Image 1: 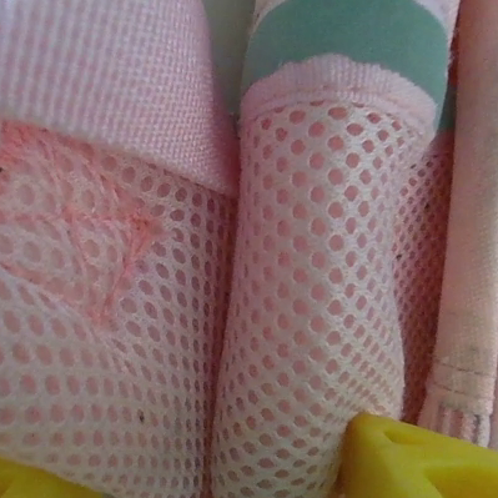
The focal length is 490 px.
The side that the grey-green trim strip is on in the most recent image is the right.
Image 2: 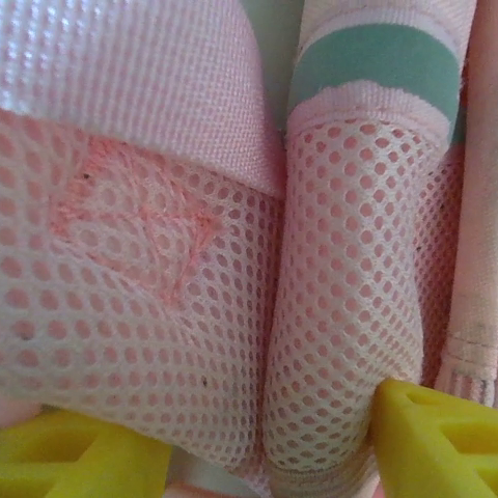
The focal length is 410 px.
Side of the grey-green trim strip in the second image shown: right.
